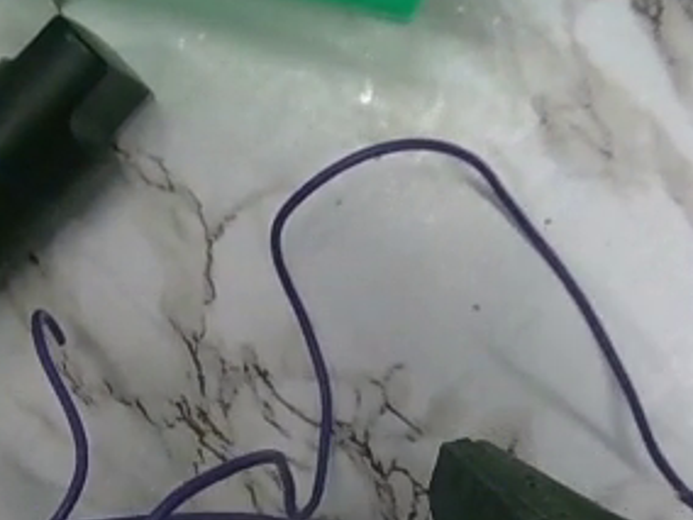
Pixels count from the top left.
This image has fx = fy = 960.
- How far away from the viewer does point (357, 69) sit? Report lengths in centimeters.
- 17.7 cm
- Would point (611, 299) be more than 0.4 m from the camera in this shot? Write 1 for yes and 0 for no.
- 0
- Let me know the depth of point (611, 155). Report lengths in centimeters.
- 17.5 cm
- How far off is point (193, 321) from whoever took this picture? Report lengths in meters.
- 0.179 m
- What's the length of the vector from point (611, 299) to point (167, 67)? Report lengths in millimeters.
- 90 mm
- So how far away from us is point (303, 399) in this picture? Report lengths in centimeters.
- 17.8 cm
